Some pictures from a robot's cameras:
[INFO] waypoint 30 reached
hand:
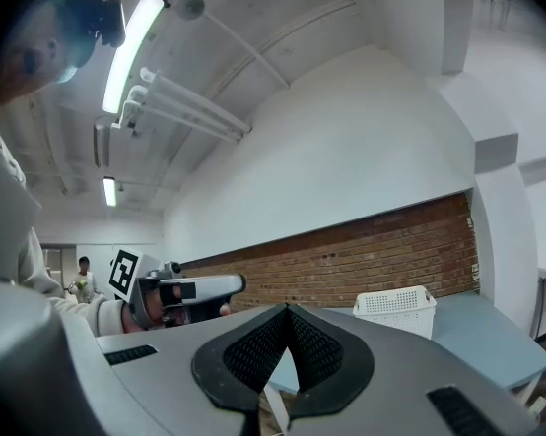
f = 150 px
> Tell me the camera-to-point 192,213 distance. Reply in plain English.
The camera is 2.45 metres from point 192,213.
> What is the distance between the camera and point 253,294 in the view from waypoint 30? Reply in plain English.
Its depth is about 1.61 metres.
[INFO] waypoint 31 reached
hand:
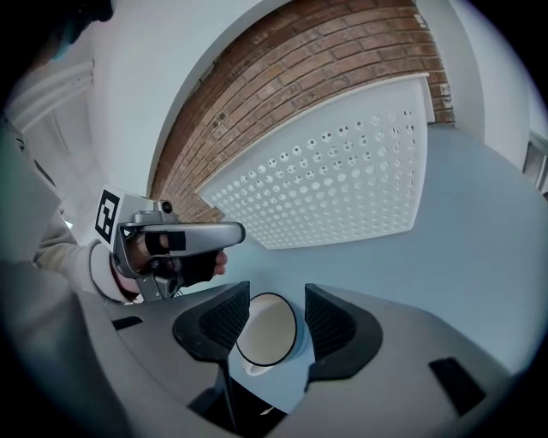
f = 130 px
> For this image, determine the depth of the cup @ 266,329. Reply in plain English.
Around 0.22 metres.
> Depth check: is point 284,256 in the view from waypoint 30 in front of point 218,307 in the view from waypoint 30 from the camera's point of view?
No
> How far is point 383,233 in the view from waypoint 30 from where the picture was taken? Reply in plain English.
The depth is 0.89 metres.
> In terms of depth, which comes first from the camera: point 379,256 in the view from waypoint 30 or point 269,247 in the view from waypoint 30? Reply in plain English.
That's point 379,256 in the view from waypoint 30.
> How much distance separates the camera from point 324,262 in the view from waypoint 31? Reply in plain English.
It's 0.23 metres away.
